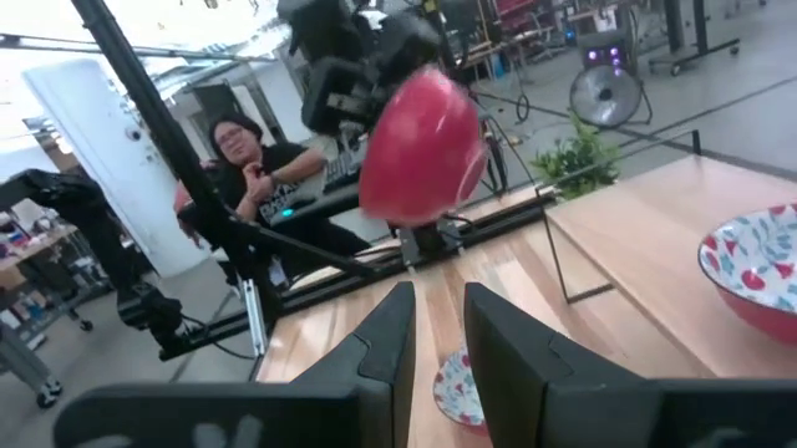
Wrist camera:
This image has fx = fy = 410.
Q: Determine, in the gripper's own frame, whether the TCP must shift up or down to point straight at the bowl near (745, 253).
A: down
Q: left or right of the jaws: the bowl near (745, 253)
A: right
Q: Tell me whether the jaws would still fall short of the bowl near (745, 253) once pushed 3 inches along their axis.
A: yes
